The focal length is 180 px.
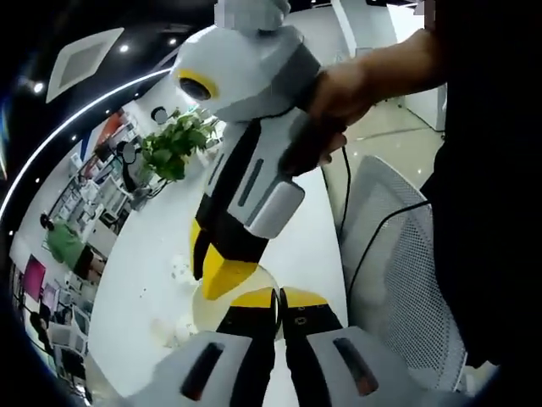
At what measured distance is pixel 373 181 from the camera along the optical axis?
260 millimetres

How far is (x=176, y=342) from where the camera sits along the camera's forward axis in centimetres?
24.5

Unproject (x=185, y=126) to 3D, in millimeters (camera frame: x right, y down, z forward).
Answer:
(-389, -336, 664)

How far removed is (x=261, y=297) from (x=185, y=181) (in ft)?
2.896

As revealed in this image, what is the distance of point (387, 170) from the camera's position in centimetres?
22.5

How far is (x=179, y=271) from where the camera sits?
1.199 feet

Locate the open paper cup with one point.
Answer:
[203, 315]

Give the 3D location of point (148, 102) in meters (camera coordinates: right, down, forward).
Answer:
(-4.436, -3.559, 4.364)

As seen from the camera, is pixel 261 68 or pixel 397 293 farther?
pixel 397 293

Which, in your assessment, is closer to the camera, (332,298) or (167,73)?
(332,298)

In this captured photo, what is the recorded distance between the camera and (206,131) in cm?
70.8

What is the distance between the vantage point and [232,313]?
0.254 ft

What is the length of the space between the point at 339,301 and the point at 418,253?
164 mm

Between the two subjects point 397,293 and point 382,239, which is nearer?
point 397,293

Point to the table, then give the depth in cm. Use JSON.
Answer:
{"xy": [144, 271], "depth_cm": 49.3}

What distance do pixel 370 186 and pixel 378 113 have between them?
2.678 m

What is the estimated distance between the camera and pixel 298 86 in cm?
7.6

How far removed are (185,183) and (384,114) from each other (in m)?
2.711

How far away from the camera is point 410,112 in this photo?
187.4 cm
